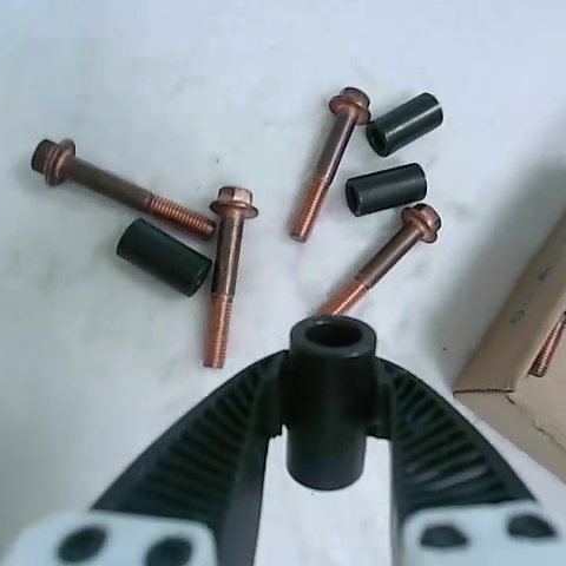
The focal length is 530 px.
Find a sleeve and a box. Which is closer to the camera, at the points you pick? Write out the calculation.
Sleeve: pixel (330, 407), depth: about 12.0 cm
Box: pixel (548, 309), depth: about 20.5 cm
Depths: 12.0 < 20.5
Closer: sleeve
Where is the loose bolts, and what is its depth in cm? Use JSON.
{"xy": [225, 265], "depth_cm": 22.2}
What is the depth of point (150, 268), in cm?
21.5
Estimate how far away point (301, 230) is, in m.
0.233
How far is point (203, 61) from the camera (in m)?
0.249
